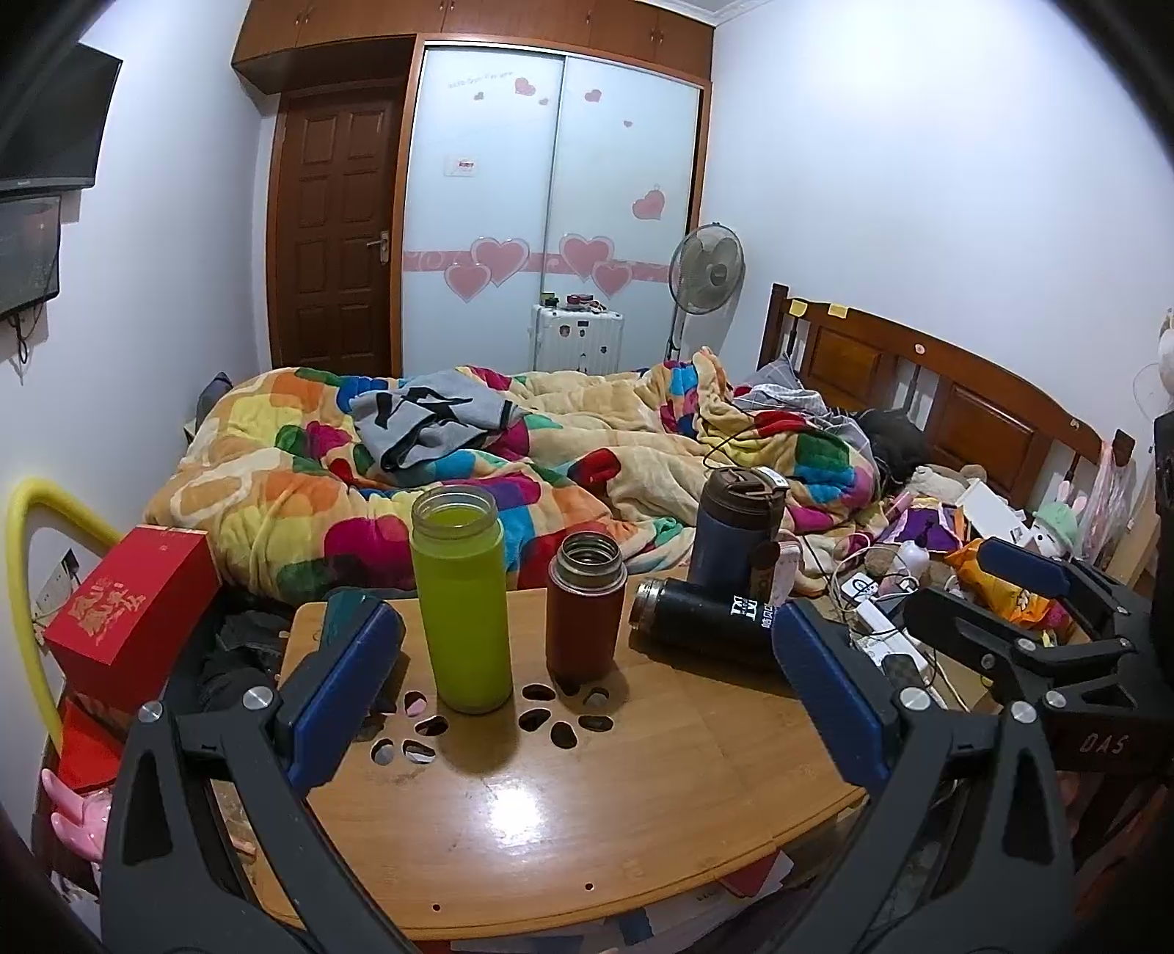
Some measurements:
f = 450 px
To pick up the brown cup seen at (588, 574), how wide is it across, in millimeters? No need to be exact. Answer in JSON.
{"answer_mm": 58}
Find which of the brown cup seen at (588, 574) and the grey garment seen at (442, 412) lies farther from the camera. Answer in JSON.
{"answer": "grey garment"}
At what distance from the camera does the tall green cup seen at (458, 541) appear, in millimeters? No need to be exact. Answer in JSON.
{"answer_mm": 257}
